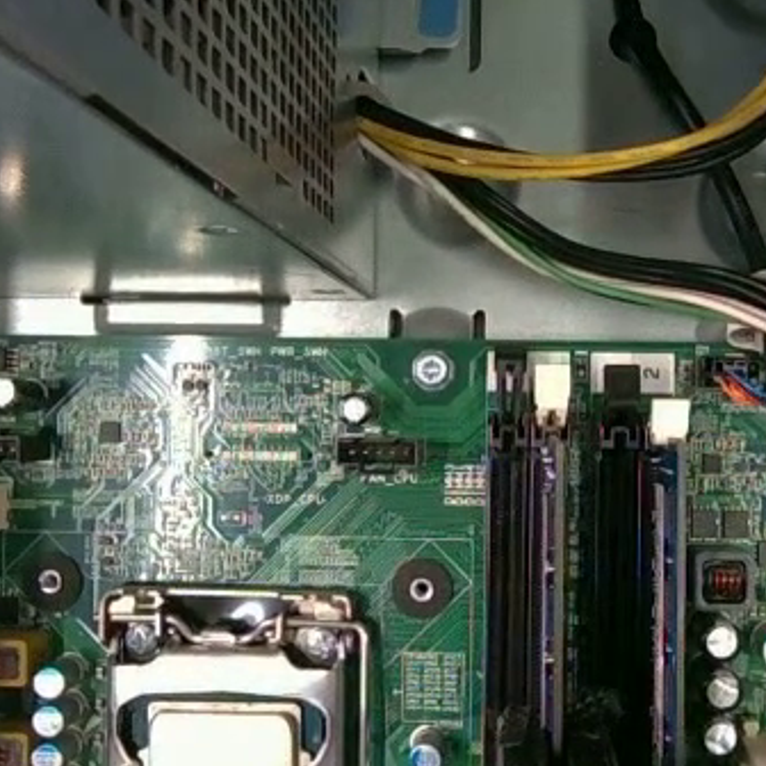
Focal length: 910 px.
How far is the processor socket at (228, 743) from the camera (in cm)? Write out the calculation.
Physical size ≈ 4.9 cm
Edge pixels: (110, 745), (363, 741)
Size in pixels = √((363 - 110)² + (745 - 741)²) = 253 px
Depth = focal length · physical size / size in pixels = 910 · 4.9 / 253 = 17.6 cm
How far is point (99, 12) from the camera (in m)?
0.068
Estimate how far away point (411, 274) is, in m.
0.189
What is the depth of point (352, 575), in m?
0.179
